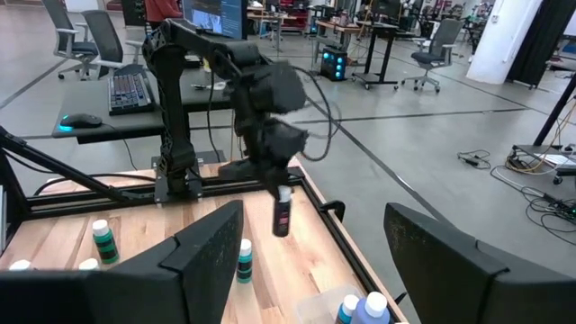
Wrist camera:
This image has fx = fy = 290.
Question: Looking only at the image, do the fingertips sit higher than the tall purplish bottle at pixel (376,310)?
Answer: Yes

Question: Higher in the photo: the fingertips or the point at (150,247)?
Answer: The fingertips

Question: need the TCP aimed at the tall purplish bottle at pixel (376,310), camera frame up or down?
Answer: Down

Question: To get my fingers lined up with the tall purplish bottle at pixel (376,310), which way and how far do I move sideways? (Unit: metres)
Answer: Right 0.114 m

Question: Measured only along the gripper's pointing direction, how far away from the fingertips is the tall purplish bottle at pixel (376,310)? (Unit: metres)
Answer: 0.215 m

